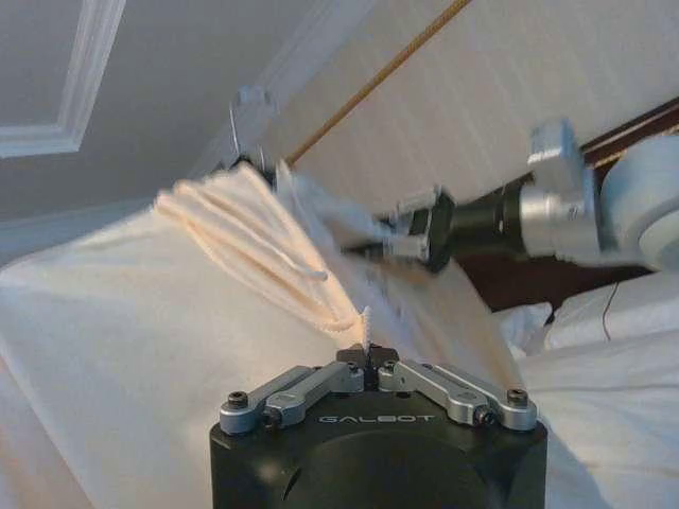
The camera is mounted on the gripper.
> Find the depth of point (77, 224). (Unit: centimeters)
305 centimeters
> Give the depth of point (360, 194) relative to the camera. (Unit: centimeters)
241 centimeters
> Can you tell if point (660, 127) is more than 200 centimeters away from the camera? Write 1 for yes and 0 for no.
0
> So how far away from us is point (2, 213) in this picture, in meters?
2.70 meters
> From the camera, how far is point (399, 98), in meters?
2.06 meters
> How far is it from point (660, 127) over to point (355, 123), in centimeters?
136 centimeters
